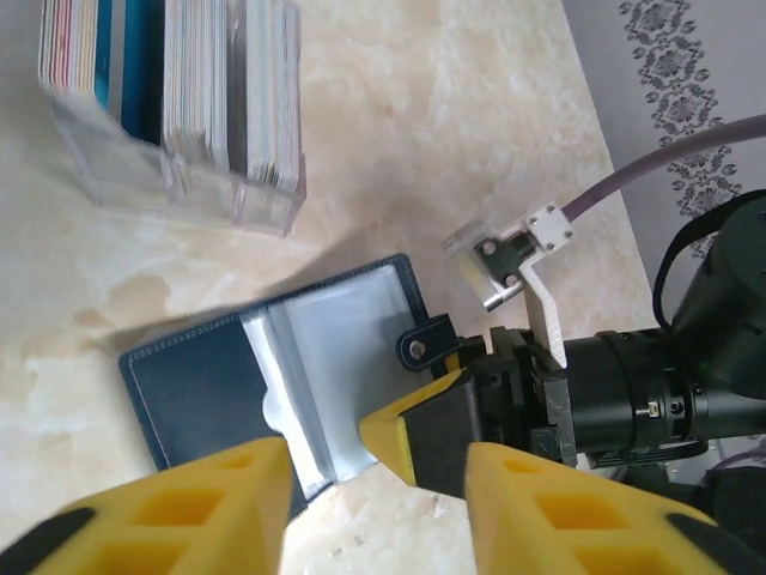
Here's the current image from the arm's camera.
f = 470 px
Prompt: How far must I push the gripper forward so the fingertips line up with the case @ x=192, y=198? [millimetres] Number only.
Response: 134

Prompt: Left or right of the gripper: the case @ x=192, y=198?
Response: left

